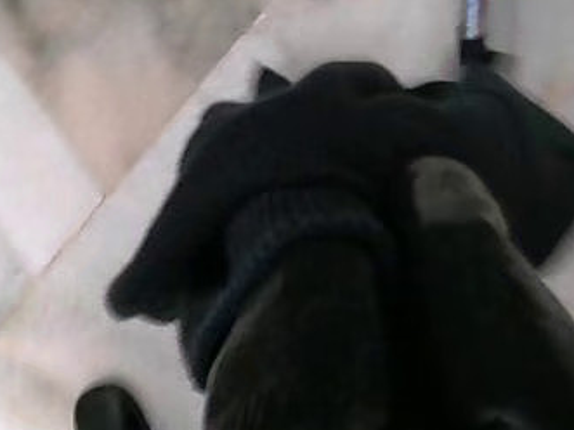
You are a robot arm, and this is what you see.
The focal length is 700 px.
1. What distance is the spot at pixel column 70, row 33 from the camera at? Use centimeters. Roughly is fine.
71
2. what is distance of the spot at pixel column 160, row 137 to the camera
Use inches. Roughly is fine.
27
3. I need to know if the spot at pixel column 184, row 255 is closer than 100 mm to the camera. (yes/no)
Yes
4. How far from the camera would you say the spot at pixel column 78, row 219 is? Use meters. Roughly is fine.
0.70
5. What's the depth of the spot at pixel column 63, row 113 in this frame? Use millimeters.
708
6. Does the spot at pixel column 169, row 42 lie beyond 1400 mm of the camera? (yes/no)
No
